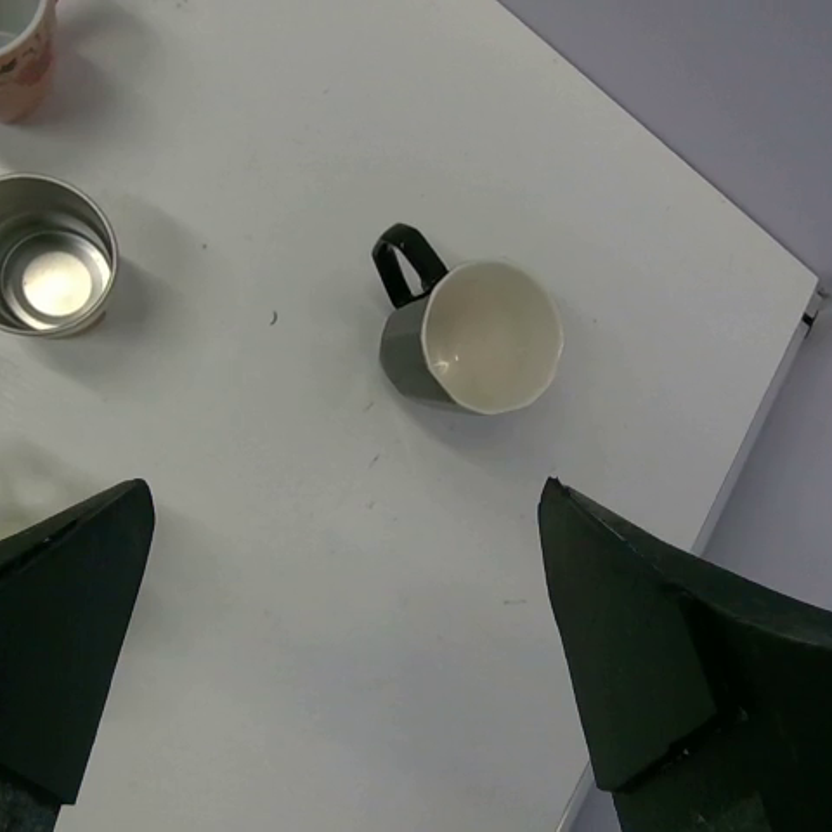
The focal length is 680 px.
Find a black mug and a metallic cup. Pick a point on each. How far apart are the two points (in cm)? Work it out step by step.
Black mug: pixel (470, 345), depth ~ 37.3 cm
Metallic cup: pixel (28, 247), depth ~ 39.3 cm
Gap in the image plane ~ 26.0 cm
Depth gap = 39.3 - 37.3 = 2.0 cm
Total distance = sqrt(gap in the image plane**2 + depth gap**2) = sqrt(26.0**2 + 2.0**2) = 26.1 cm
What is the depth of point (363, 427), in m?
0.459
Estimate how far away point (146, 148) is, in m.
0.416
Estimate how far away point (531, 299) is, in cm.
37.5
